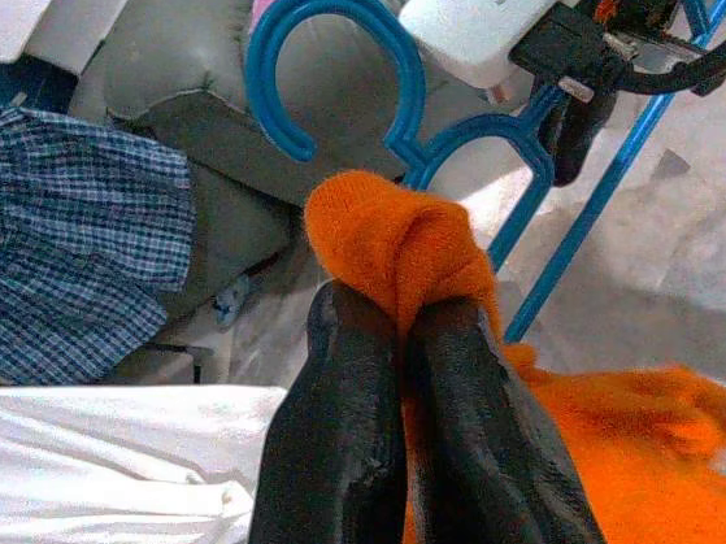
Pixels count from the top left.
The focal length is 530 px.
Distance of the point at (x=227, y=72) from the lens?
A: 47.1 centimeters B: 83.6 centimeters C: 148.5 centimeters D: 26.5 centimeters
B: 83.6 centimeters

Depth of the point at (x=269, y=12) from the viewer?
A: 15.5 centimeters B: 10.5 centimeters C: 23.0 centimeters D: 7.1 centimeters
A: 15.5 centimeters

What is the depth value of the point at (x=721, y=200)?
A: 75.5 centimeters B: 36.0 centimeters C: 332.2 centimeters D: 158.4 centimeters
A: 75.5 centimeters

